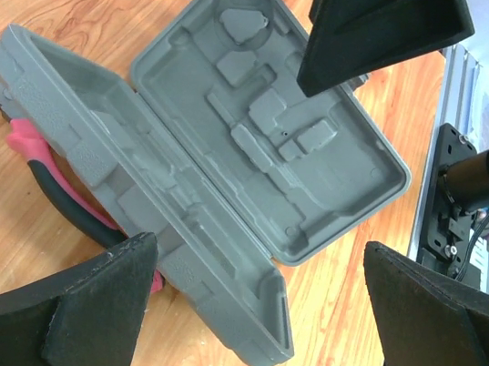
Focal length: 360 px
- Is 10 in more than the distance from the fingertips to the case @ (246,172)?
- Yes.
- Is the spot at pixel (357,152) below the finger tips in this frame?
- No.
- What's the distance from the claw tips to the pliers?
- 6.5 in.
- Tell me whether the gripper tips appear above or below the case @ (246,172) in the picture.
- Below.
